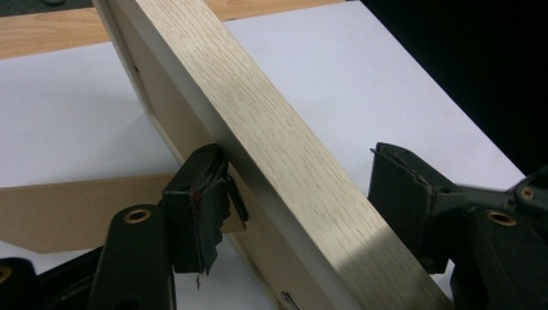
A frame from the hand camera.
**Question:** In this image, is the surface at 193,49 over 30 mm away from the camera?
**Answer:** yes

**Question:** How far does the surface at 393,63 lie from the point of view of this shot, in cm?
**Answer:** approx. 44.9 cm

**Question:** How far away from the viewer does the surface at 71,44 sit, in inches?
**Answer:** approx. 12.8 in

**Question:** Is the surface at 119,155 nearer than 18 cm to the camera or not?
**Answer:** no

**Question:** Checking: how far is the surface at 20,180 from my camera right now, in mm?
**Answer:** approx. 229 mm

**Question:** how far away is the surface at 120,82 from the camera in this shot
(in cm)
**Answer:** approx. 29.8 cm

